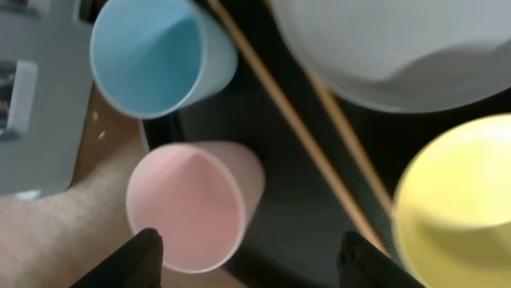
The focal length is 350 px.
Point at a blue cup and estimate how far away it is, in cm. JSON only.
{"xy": [163, 53], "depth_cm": 25.5}
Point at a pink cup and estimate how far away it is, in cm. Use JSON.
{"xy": [197, 182], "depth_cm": 24.9}
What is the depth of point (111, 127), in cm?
32.0
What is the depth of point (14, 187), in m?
0.281
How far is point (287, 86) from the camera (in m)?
0.263
